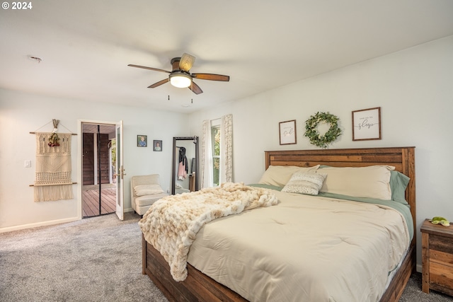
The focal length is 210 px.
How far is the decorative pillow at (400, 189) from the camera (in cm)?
231.8
